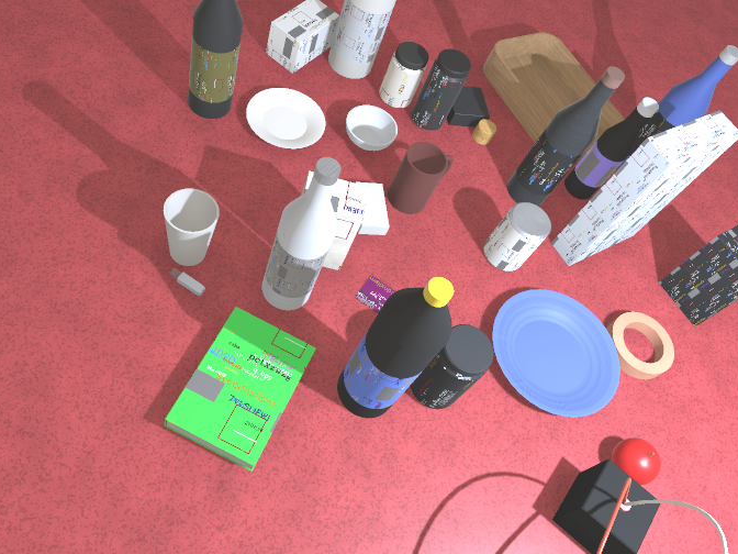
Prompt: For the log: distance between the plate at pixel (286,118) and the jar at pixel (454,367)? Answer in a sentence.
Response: Taking depth into account, the plate at pixel (286,118) and the jar at pixel (454,367) are 0.579 m apart.

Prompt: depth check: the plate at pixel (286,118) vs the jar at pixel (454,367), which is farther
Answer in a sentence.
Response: Of the plate at pixel (286,118) and the jar at pixel (454,367), the more distant from the viewpoint is the plate.

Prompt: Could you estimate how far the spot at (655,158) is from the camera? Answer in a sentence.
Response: The camera's distance to the spot at (655,158) comes out to 1.023 m.

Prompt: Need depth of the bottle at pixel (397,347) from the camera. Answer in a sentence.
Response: From the viewpoint of this photo, the bottle at pixel (397,347) is 0.804 m away.

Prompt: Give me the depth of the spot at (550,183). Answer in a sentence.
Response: The camera is separated from the spot at (550,183) by 1.228 m.

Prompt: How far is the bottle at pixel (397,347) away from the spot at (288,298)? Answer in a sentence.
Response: Taking depth into account, the bottle at pixel (397,347) and the spot at (288,298) are 0.263 m apart.

